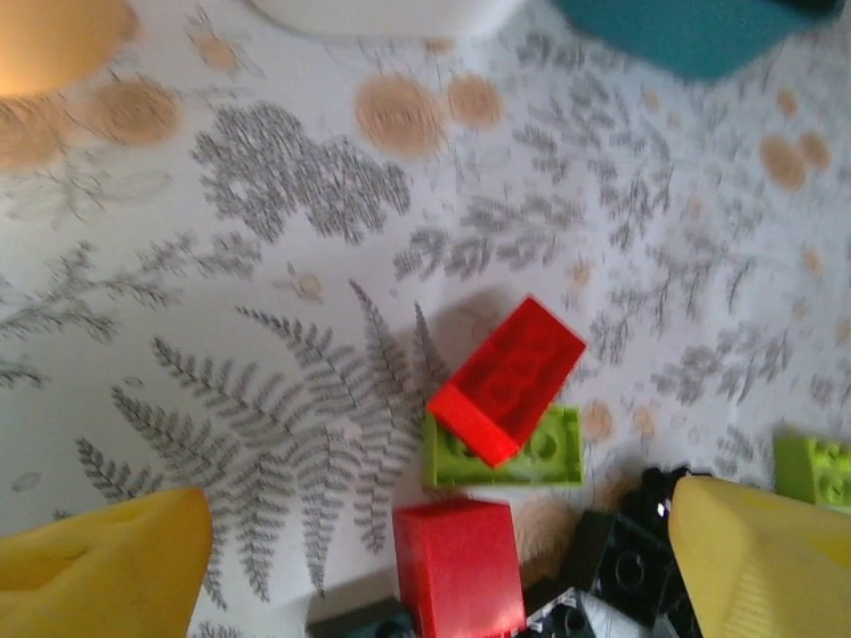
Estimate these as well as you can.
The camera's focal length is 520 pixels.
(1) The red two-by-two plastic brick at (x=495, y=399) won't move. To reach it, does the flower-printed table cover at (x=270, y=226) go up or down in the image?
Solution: down
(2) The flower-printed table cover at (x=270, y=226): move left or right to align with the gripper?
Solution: right
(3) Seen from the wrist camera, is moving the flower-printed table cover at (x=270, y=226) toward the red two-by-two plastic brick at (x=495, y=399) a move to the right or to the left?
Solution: right
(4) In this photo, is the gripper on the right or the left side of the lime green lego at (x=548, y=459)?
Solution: left
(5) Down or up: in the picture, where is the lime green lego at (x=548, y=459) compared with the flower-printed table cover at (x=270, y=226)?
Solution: down
